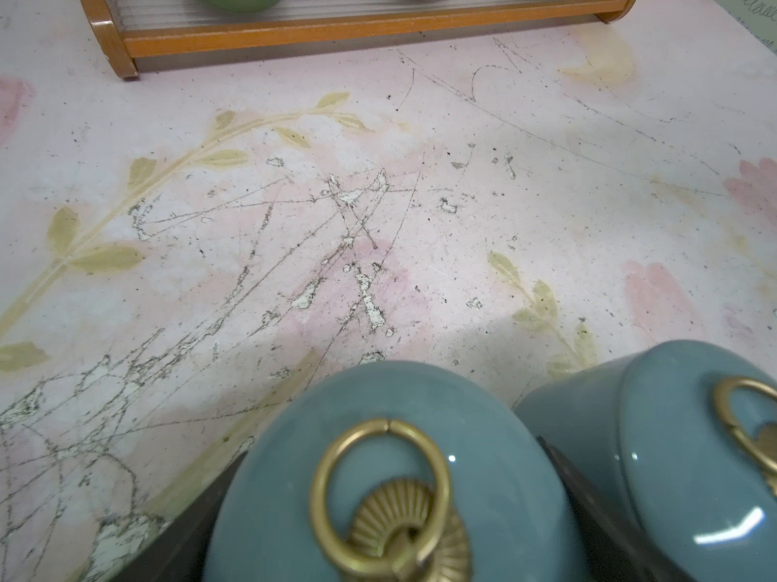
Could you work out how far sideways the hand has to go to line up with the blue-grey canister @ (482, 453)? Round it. right 2 cm
